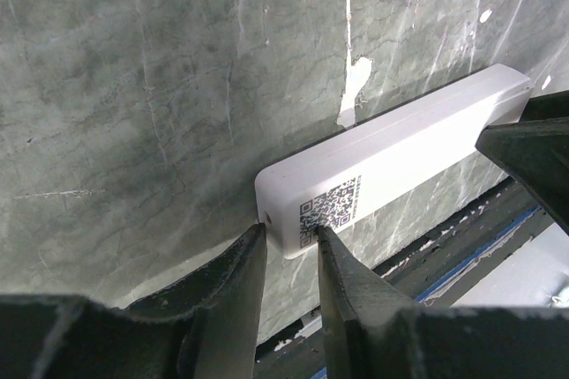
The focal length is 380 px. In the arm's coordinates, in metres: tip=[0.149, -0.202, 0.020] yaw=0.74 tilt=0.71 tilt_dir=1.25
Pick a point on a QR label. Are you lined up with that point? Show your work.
QR label: pixel (330, 210)
Going straight down, the gripper lands at: (291, 232)
Offset right in the image ≈ 0.012 m
Offset up in the image ≈ 0.010 m
Image right, in the arm's axes = (cos(yaw), sin(yaw)) = (cos(0.74), sin(0.74)) = (0.738, 0.674)
Image up, in the arm's axes = (-sin(yaw), cos(yaw)) = (-0.674, 0.738)
Move = offset right × image right + offset up × image up = 0.012 × (0.738, 0.674) + 0.010 × (-0.674, 0.738) = (0.002, 0.015) m
New position = tip + move = (0.149, -0.202) + (0.002, 0.015) = (0.151, -0.187) m
Distance to move = √(0.002² + 0.015²) = 0.015 m
Lined up (within 0.02 m)? 0.015 < 0.02, so yes
